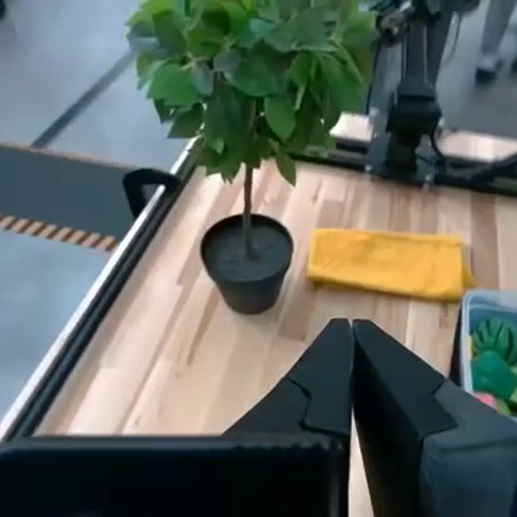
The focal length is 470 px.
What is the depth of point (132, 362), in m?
0.59
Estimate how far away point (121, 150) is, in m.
2.31
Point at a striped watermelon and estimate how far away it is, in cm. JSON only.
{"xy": [500, 336], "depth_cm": 56.8}
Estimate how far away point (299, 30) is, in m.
0.35
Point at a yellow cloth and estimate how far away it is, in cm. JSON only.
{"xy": [407, 264], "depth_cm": 71.4}
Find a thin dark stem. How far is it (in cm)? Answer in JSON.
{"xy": [247, 220], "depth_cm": 58.7}
